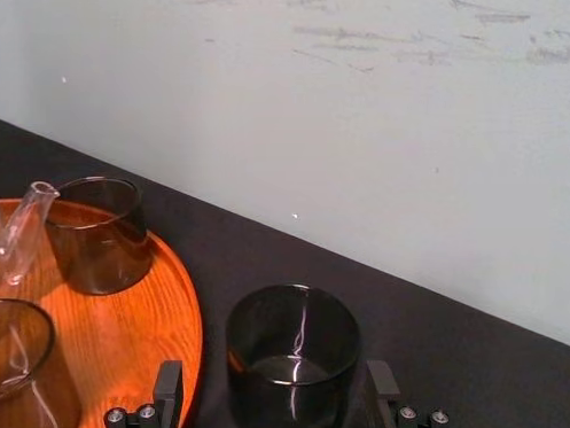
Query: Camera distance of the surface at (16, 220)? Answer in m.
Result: Roughly 0.271 m.
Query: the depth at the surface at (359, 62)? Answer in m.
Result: Roughly 0.304 m.
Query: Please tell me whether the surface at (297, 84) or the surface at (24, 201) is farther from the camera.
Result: The surface at (297, 84).
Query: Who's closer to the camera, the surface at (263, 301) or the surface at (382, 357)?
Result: The surface at (263, 301).
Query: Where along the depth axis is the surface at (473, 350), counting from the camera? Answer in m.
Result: Roughly 0.296 m.
